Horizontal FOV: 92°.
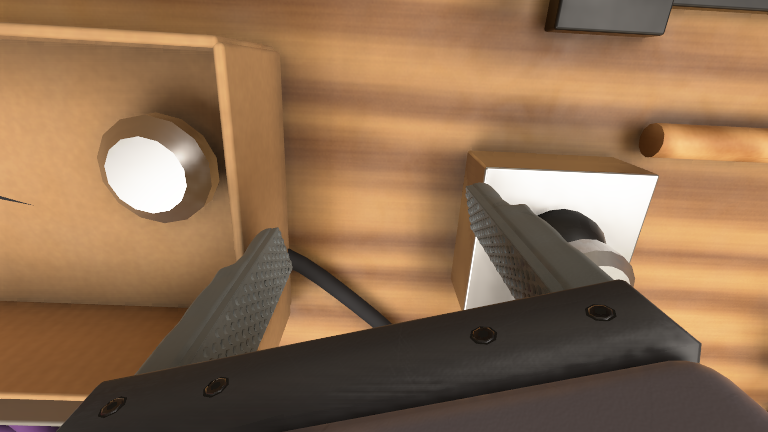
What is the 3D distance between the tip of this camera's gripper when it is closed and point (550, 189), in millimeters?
120

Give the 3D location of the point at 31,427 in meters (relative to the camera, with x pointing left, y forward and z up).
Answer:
(0.307, 0.322, -0.184)

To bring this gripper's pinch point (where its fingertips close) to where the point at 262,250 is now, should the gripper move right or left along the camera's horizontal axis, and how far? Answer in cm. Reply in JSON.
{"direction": "left", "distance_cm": 4.8}

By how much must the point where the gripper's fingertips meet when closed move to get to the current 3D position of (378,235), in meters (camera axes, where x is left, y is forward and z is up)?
(0.000, 0.113, -0.010)

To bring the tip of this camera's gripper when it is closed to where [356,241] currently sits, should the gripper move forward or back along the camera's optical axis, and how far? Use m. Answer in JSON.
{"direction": "forward", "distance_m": 0.115}

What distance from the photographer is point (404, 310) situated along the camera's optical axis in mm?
327

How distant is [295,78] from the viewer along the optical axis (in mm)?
254

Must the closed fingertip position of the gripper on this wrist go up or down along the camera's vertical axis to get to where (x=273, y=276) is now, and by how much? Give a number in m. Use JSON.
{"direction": "down", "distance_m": 0.021}

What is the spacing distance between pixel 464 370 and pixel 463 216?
22.1 cm

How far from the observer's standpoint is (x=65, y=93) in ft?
0.79

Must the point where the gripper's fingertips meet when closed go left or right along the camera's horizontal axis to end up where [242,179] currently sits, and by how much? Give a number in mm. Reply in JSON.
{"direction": "left", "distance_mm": 65}

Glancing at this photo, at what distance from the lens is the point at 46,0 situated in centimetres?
23.5

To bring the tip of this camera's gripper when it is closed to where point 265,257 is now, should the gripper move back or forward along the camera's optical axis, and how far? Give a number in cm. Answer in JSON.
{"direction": "back", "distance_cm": 2.8}

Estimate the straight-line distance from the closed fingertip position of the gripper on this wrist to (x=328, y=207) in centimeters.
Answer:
11.2

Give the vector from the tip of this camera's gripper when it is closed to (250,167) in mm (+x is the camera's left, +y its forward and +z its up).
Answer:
(65, 5, 31)

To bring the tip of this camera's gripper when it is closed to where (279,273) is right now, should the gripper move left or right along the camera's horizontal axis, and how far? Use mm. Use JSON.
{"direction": "left", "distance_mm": 44}

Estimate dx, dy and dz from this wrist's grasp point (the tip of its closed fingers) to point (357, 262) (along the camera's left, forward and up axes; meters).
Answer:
(0.018, 0.122, -0.033)

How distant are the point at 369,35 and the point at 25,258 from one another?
1.020 feet

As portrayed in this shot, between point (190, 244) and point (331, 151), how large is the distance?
130 mm

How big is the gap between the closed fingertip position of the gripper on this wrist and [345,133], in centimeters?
10.8
